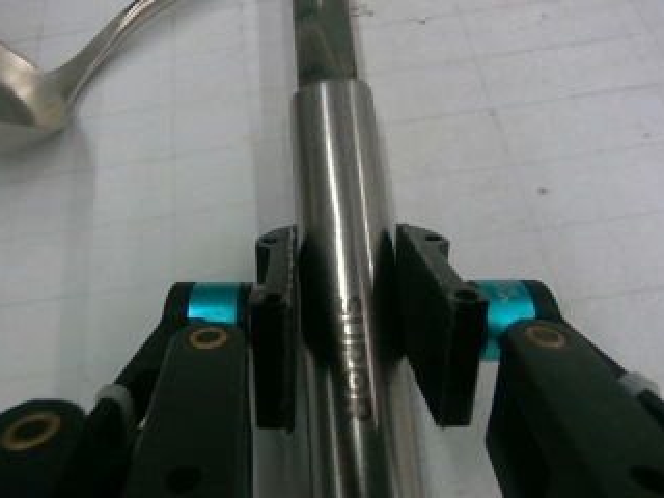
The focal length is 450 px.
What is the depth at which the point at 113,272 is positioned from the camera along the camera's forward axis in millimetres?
117

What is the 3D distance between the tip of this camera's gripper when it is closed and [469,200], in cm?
4.2

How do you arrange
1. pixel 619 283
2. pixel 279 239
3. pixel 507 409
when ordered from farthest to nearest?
pixel 619 283
pixel 279 239
pixel 507 409

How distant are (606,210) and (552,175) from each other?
0.62 inches

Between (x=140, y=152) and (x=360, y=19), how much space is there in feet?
0.273

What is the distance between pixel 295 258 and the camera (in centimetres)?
8.8

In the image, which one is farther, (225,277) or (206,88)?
(206,88)

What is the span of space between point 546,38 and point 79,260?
6.07 inches

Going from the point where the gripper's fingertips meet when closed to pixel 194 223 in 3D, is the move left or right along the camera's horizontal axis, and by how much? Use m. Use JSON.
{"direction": "left", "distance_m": 0.039}

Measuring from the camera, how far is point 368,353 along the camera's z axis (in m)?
0.081

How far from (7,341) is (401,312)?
0.100 metres

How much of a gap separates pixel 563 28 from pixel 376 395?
133 mm

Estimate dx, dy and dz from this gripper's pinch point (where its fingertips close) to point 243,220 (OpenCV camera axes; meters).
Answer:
(-0.025, -0.016, 0.009)

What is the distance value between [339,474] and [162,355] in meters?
0.035

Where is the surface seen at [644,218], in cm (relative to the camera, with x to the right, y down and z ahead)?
(7.9, -0.8, 12.0)

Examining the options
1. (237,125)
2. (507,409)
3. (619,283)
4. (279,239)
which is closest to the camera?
(507,409)

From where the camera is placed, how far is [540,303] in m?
0.077

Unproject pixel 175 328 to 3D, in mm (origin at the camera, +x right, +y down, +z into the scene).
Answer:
(-26, 13, 74)

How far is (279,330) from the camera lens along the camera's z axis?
0.069 m

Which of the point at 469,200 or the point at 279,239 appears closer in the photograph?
the point at 279,239

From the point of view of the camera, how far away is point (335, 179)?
0.314 feet

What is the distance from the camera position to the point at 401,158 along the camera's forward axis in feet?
0.421

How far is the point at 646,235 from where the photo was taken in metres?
0.118

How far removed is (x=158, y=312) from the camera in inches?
4.43

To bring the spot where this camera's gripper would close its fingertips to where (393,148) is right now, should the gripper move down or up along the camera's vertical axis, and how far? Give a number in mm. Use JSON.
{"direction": "up", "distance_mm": 37}

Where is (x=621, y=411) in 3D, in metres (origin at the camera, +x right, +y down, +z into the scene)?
(0.034, 0.019, 0.055)

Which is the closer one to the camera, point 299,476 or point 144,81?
point 299,476
